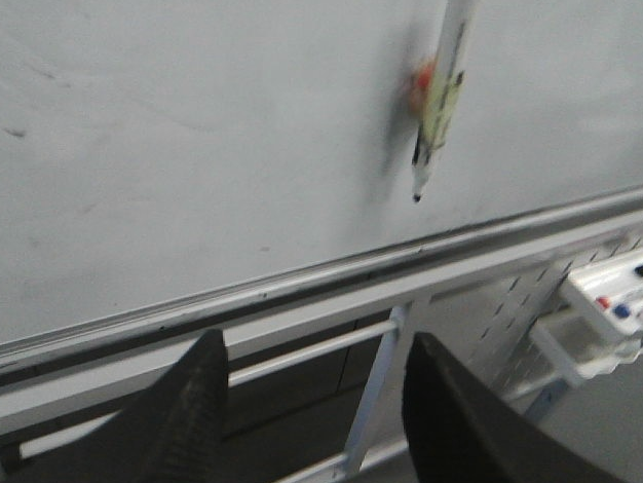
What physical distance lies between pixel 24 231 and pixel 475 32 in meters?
0.23

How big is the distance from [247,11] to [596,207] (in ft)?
1.27

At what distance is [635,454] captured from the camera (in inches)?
47.50

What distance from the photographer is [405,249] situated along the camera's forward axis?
36.2cm

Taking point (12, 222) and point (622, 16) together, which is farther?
point (622, 16)

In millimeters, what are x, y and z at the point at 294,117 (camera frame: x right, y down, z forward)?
(-13, -59, 241)

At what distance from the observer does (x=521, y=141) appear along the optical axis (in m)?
0.34

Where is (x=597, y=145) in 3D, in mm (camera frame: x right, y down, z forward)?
(213, -74, 392)

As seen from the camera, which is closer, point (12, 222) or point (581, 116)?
point (12, 222)

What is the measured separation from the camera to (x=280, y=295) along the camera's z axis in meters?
0.33

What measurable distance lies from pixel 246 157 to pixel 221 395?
0.16 m

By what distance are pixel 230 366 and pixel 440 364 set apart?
0.30 metres

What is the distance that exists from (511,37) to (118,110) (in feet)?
0.67

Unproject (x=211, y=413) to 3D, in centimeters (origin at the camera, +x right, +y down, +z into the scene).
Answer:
(-2.0, 3.1, 9.4)

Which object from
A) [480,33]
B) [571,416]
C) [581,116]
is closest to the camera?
[480,33]

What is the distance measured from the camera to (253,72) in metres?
0.21

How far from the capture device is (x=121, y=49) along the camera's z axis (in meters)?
0.18

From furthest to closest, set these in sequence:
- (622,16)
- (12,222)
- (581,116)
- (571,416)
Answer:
1. (571,416)
2. (581,116)
3. (622,16)
4. (12,222)

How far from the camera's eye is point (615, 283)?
58.1cm

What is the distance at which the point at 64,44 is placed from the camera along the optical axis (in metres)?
0.18

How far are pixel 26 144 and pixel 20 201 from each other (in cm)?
2.7

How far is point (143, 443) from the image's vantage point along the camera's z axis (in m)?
0.07

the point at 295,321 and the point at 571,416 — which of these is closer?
the point at 295,321
